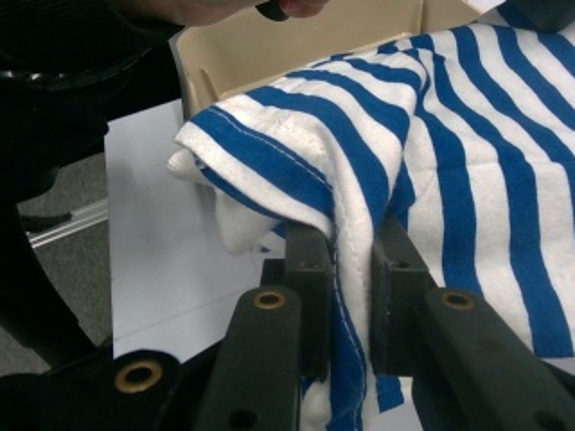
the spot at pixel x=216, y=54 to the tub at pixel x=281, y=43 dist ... 6.6 cm
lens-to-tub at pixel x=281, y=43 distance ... 39.4 cm
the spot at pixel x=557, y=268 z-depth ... 12.0 cm
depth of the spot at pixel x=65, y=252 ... 124.1 cm
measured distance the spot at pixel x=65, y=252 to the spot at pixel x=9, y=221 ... 100.4 cm
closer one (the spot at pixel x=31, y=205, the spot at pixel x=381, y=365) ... The spot at pixel x=381, y=365
